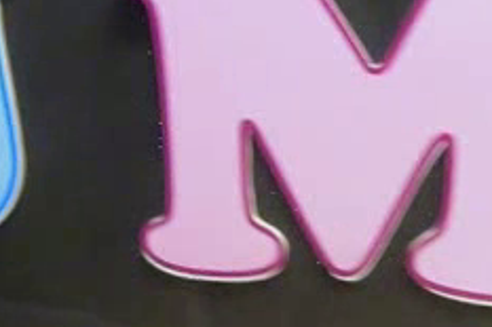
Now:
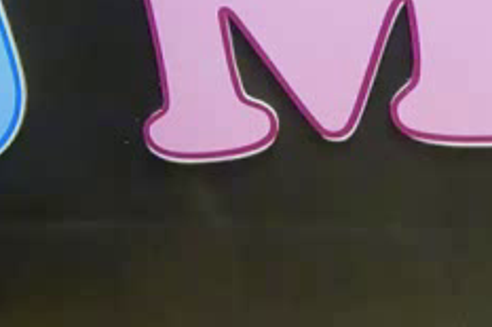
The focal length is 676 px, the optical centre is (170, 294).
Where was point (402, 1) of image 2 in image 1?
[444, 140]
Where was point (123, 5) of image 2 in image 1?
[139, 95]
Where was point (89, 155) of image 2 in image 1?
[81, 244]
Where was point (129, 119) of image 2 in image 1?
[128, 220]
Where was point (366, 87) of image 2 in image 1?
[387, 229]
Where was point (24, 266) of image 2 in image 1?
out of view
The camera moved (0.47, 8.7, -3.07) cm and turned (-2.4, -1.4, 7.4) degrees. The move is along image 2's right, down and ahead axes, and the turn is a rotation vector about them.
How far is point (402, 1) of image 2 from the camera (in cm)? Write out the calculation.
Match in image 1: (444, 140)
Lens distortion: too large to triangulate
Depth by eye ~ 44.3 cm
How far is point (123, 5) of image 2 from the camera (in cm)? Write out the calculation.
Match in image 1: (139, 95)
Lens distortion: too large to triangulate
Depth by eye ~ 52.2 cm
